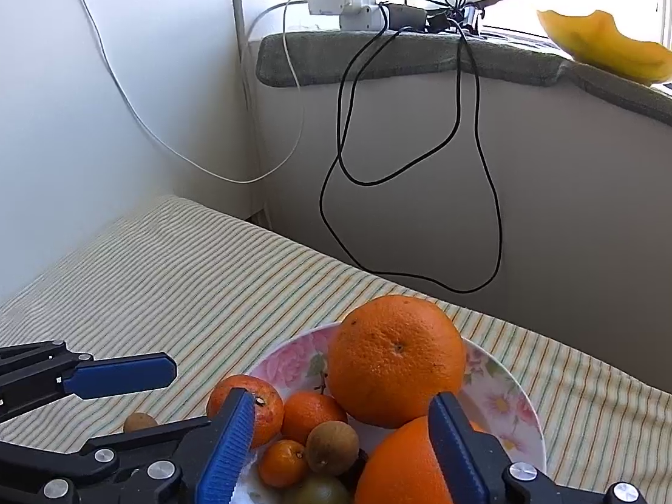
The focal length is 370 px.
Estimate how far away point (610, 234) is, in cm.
32.7
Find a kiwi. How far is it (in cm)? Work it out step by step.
Position in the image: (334, 441)
Edges: (305, 448), (359, 448)
Span in the image = 359 - 305 = 54 px
Actual span: about 2.5 cm
Depth = focal length * actual span / span in the image = 370 * 2.5 / 54 = 17.1 cm
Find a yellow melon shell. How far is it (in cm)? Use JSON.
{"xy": [593, 40], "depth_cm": 22.3}
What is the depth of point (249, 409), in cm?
11.1
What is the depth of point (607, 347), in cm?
40.1
